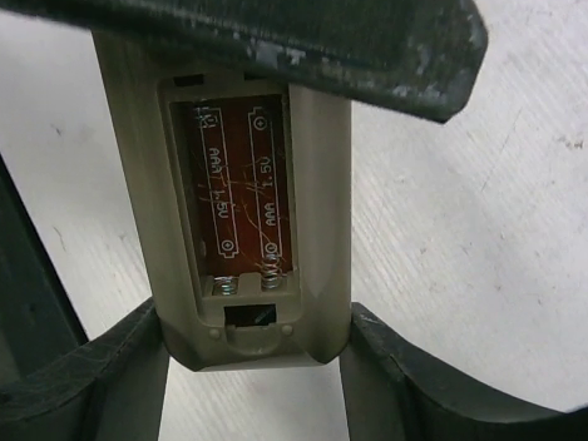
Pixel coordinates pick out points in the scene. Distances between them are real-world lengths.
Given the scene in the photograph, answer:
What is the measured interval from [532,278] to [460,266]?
34 millimetres

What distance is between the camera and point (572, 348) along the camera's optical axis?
23.6 cm

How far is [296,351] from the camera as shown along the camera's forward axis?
12.0cm

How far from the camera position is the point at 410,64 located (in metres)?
0.068

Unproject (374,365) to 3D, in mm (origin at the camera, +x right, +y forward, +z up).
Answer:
(17, 102, -30)

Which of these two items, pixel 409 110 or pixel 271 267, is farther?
pixel 271 267

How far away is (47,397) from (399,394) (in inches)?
2.27

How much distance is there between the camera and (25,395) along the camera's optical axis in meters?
0.073

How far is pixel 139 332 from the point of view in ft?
0.362

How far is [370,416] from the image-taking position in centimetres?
10.7

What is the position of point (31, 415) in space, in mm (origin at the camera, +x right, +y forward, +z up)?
(-34, 60, -25)

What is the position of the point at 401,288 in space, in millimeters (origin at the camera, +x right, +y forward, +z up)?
(53, 246, -34)

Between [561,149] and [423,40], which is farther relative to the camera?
[561,149]

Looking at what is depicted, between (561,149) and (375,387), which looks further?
(561,149)

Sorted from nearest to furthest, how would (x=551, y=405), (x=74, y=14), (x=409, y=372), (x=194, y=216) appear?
1. (x=74, y=14)
2. (x=409, y=372)
3. (x=194, y=216)
4. (x=551, y=405)

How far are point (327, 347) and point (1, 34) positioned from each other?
0.289 metres

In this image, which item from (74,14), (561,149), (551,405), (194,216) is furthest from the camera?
(561,149)

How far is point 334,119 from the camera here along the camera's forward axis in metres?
0.101

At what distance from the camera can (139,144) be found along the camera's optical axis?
0.101m

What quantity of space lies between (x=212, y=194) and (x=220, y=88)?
26mm

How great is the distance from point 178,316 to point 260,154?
43 millimetres

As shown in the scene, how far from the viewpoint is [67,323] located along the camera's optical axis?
0.834 feet

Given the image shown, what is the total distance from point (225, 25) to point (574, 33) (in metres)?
0.265
